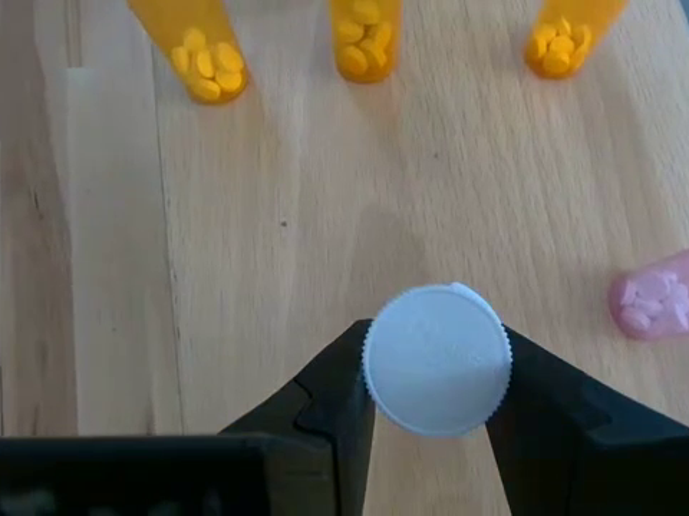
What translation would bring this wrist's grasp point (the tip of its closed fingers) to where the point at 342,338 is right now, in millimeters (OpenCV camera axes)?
(-21, -2, -14)

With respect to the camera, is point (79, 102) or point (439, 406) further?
point (79, 102)

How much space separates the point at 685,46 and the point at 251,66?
15.6 centimetres

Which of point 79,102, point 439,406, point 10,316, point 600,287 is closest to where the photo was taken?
point 439,406

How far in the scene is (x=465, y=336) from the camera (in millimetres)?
78

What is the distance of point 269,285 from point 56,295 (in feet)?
0.722

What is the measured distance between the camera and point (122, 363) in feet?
0.954

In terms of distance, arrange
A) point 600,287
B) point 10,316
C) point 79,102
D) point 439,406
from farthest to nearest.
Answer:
point 79,102
point 10,316
point 600,287
point 439,406

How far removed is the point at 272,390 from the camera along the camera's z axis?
0.139 meters

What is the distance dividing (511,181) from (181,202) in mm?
108

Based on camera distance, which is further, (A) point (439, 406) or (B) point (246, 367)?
(B) point (246, 367)

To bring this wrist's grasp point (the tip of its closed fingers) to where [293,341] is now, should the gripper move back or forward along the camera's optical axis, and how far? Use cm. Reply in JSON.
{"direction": "forward", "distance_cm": 3.4}

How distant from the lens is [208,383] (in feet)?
0.462

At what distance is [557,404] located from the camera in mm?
63

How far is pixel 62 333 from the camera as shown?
297mm

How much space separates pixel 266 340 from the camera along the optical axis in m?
0.142

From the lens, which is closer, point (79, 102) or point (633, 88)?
point (633, 88)

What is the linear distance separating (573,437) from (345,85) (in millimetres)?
134

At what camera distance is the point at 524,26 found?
161 millimetres

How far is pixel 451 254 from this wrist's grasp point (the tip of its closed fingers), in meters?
0.044

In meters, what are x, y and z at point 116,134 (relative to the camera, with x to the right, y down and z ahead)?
(-0.152, -0.083, 0.325)

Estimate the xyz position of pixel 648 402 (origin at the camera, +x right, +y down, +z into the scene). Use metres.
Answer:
(0.091, 0.044, 0.131)

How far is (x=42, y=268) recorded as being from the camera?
0.307m

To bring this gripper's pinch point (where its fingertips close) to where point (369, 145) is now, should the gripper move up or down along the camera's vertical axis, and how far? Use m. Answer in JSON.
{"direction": "up", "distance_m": 0.056}

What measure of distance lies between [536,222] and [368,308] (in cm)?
6.1

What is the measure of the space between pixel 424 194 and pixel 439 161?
1.3 centimetres

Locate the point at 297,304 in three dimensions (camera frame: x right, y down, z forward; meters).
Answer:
(-0.014, 0.014, 0.144)
